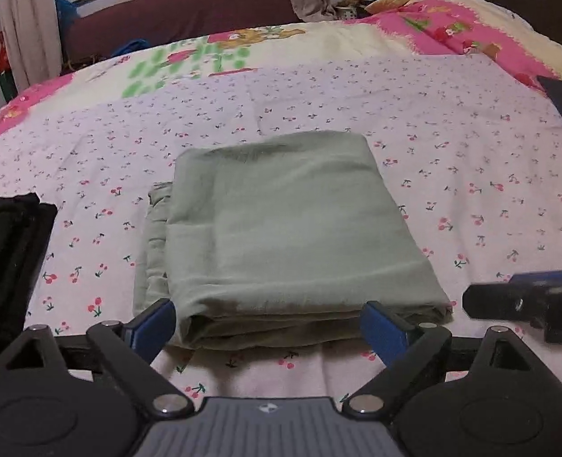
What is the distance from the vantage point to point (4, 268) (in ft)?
0.725

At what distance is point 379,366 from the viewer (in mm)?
183

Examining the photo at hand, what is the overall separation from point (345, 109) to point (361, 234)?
0.954 feet

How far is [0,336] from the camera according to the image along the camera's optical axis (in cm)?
18.4

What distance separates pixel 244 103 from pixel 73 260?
354mm

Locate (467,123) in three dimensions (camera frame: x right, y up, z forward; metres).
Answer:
(0.276, 0.153, 0.417)

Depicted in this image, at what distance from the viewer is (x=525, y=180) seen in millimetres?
298

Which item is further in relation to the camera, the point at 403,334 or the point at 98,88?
the point at 98,88

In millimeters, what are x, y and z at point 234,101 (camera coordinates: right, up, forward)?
(-74, 205, 508)

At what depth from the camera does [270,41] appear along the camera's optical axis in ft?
2.772

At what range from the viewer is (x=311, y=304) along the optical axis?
0.169 metres

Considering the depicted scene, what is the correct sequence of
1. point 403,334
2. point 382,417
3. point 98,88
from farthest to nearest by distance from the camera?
point 98,88, point 403,334, point 382,417

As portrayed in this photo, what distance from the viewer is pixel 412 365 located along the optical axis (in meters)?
0.073

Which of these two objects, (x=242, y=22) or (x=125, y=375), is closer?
(x=125, y=375)

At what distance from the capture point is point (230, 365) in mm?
187

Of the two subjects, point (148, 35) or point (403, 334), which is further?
point (148, 35)

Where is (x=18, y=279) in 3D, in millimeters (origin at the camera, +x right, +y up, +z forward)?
(-234, -46, 226)

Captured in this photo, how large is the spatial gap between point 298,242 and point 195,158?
0.128m

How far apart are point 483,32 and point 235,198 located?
0.800 meters

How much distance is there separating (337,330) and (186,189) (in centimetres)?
15.9

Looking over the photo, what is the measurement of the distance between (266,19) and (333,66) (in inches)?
61.61

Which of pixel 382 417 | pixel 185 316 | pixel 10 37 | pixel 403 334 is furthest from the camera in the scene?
pixel 10 37

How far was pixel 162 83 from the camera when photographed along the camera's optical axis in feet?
2.150
